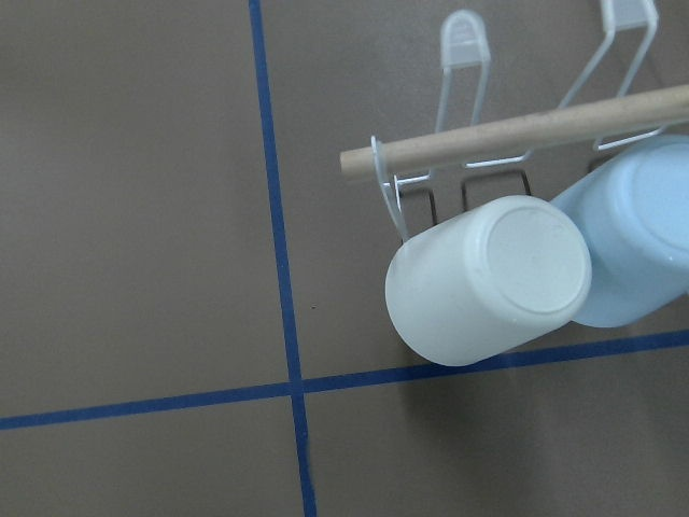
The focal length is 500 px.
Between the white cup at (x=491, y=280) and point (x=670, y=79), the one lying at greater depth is point (x=670, y=79).
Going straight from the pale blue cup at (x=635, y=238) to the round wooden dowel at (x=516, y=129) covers 6.1 centimeters.
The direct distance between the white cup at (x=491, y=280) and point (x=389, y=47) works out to 26.2 centimeters.
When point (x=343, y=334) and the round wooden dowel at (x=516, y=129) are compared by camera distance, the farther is point (x=343, y=334).
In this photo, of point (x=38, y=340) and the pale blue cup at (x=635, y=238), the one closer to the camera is the pale blue cup at (x=635, y=238).
